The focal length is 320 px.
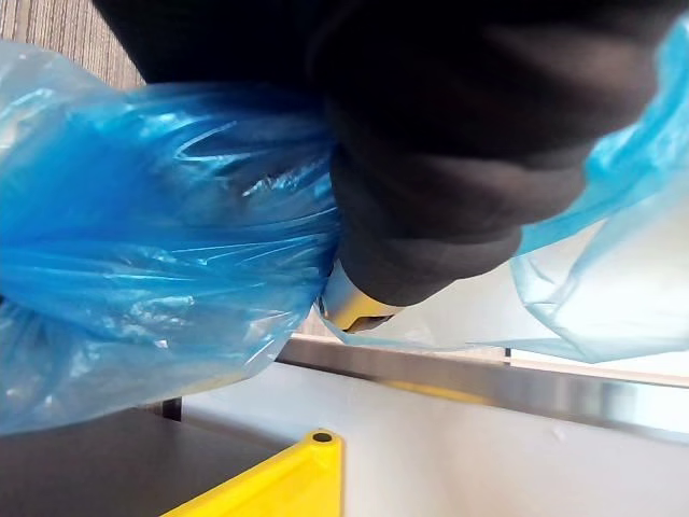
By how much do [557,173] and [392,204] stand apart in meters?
0.031

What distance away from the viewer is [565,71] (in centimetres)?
4.9

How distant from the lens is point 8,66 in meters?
0.112

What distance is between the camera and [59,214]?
0.380ft

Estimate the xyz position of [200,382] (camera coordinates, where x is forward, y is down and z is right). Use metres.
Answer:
(0.115, 0.040, -0.053)

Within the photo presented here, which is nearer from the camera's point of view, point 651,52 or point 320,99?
point 651,52

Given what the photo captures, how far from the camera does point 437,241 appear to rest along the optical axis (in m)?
0.072

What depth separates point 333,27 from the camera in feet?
0.182

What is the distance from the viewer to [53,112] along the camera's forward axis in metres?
0.101

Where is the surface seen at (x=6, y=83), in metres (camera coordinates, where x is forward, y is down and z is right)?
(0.109, -0.063, -0.118)

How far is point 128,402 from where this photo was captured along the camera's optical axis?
0.114m

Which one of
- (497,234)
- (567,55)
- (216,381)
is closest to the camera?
(567,55)

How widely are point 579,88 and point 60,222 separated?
154 millimetres

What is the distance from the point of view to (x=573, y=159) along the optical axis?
60mm

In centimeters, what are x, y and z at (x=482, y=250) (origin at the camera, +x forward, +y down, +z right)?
(7.6, -0.4, 3.1)

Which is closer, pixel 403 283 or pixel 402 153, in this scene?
pixel 402 153

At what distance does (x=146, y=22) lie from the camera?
0.075 m

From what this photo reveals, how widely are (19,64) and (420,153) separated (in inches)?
5.92

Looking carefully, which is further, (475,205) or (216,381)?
(216,381)

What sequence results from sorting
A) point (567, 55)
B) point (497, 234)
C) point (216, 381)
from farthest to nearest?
point (216, 381) > point (497, 234) > point (567, 55)

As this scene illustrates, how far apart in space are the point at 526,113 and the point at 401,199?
25 mm

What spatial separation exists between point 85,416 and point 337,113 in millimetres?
139

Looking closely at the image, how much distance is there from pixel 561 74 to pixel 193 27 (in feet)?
0.261
